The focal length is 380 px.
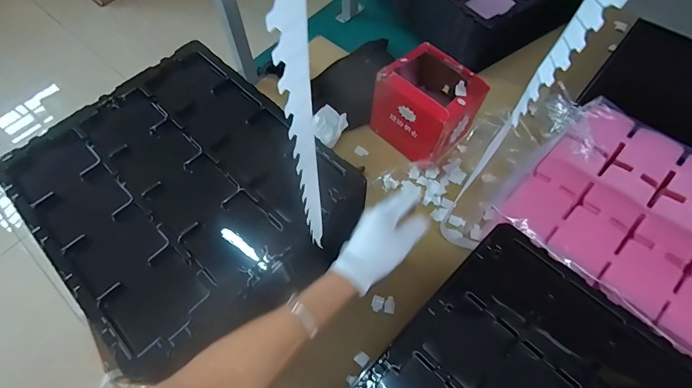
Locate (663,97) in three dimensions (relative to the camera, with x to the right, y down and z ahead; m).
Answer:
(0.495, -0.150, 0.617)

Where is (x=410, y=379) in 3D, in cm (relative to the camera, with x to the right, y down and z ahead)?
(7.6, 22.2, 44.9)

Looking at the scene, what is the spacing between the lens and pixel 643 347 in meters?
0.448

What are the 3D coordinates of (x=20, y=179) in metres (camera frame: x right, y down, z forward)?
(-0.419, -0.019, 0.468)

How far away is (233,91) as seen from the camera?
21.29 inches

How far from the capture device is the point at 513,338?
465 mm

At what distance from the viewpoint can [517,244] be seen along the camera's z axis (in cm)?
51.2

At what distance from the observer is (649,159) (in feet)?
1.971

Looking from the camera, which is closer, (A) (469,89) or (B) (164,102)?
(B) (164,102)

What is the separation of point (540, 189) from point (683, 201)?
184mm

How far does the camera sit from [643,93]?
2.079ft

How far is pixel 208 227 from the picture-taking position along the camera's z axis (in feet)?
1.449

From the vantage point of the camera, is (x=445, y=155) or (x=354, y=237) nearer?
(x=354, y=237)

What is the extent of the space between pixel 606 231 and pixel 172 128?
24.63 inches

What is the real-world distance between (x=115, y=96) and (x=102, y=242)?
0.747 ft

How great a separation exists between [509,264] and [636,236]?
19.9cm

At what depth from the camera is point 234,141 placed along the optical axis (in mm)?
500

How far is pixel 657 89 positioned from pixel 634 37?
0.294ft

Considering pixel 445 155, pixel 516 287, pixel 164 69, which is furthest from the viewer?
pixel 445 155

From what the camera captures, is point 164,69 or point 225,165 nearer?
point 225,165

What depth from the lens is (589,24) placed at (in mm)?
303

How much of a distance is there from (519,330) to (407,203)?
0.212 m

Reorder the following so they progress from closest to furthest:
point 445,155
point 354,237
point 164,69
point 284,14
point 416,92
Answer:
point 284,14 → point 354,237 → point 164,69 → point 416,92 → point 445,155
